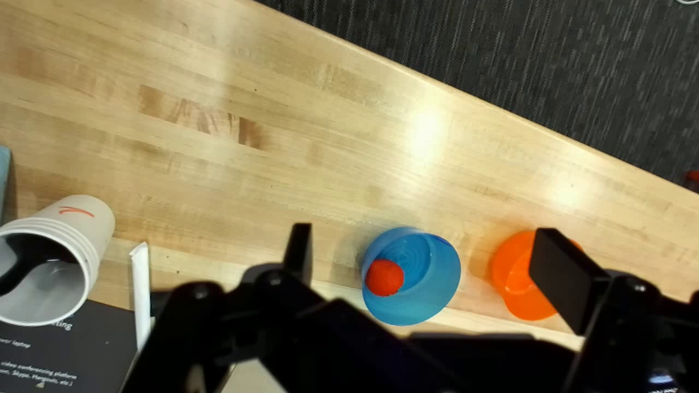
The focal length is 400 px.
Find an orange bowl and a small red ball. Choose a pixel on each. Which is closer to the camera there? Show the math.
Orange bowl: at (507, 273), depth ≈ 50.2 cm
Small red ball: at (385, 277), depth ≈ 44.9 cm
Depths: 44.9 < 50.2
Answer: small red ball
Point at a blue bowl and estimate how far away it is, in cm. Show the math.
Pixel: (431, 295)
Edge pixels: (361, 276), (461, 276)
Size in pixels = 461 - 361 = 100 px
Real size ≈ 11.9 cm
Depth = focal length × real size / size in pixels = 400 × 11.9 / 100 = 47.6 cm
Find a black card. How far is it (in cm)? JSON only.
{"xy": [66, 349], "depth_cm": 41.8}
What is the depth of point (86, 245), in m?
0.309
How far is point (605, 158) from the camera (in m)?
0.531
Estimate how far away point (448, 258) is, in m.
0.479
